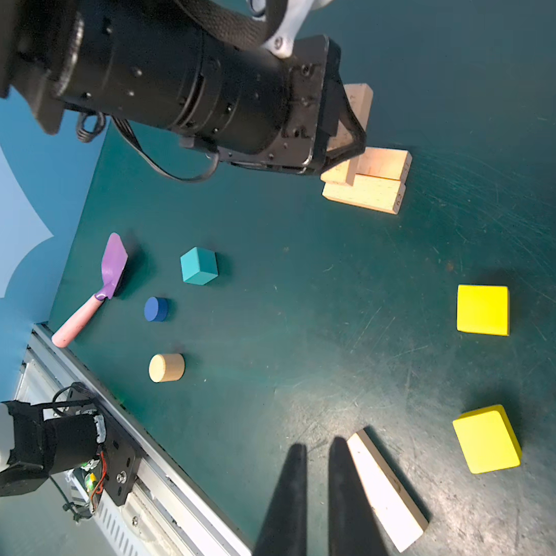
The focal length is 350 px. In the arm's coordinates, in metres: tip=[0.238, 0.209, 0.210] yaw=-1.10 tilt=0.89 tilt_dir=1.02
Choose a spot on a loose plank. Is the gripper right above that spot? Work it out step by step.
Loose plank: at (386, 491)
Where the gripper would land: (449, 396)
Gap right in the image: about -0.050 m
Gap up in the image: about -0.064 m
Image right, in the arm's axes = (cos(yaw), sin(yaw)) = (cos(-1.10), sin(-1.10)) = (0.454, -0.891)
Image up, in the arm's axes = (-sin(yaw), cos(yaw)) = (0.891, 0.454)
Move = gap right * image right + gap up * image up = -0.050 * (0.454, -0.891) + (-0.064) * (0.891, 0.454) = (-0.080, 0.015) m
Target = tip + move = (0.238, 0.209) + (-0.080, 0.015) = (0.158, 0.224) m
Distance to move = sqrt((-0.080)^2 + 0.015^2) = 0.081 m
Lined up (within 0.02 m)? 0.081 >= 0.02, so no
